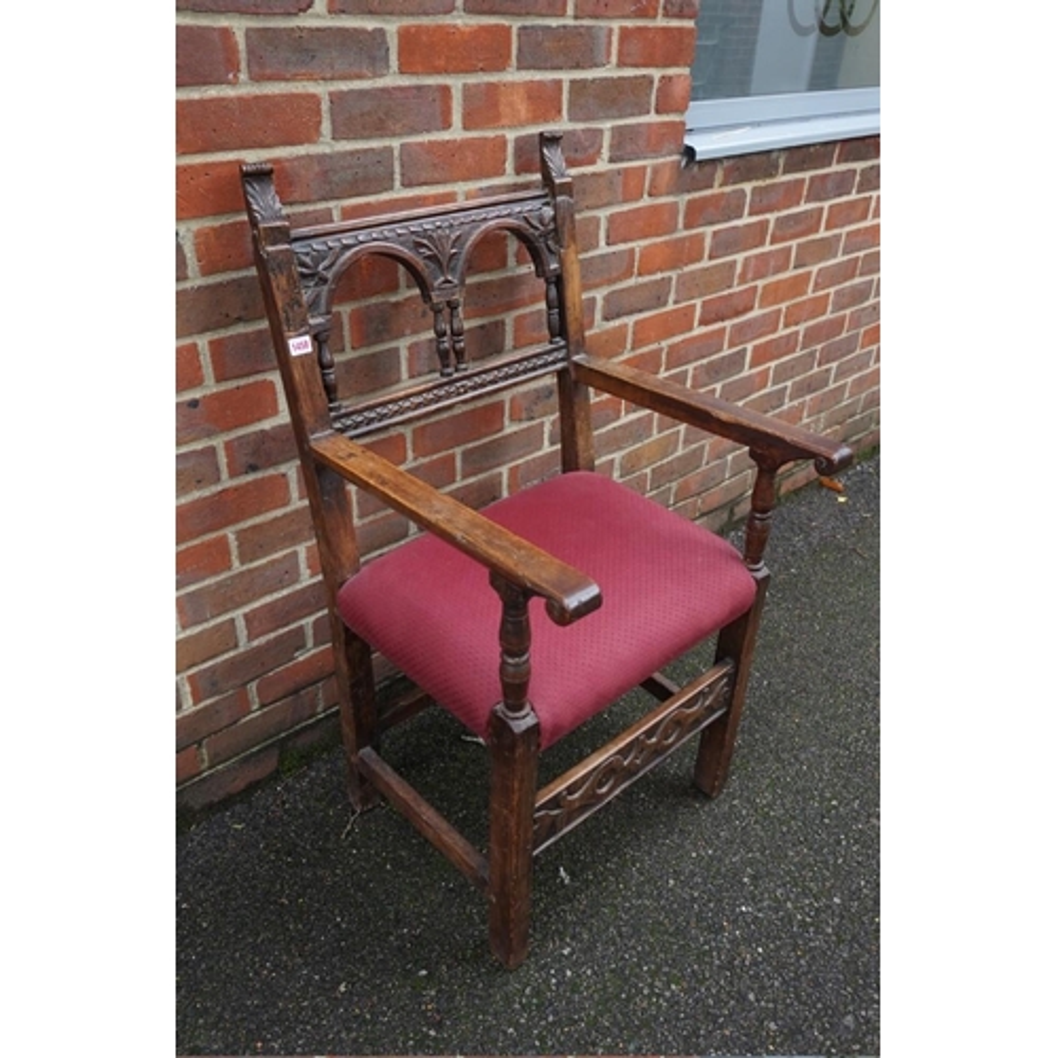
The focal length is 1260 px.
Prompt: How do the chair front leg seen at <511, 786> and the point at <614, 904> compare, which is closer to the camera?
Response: the chair front leg seen at <511, 786>

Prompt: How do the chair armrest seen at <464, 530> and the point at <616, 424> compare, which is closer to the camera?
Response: the chair armrest seen at <464, 530>

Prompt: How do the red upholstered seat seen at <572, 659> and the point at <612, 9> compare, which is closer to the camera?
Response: the red upholstered seat seen at <572, 659>

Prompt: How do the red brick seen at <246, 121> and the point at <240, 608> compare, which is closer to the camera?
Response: the red brick seen at <246, 121>

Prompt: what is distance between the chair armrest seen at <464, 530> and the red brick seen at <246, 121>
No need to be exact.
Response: roughly 66 cm

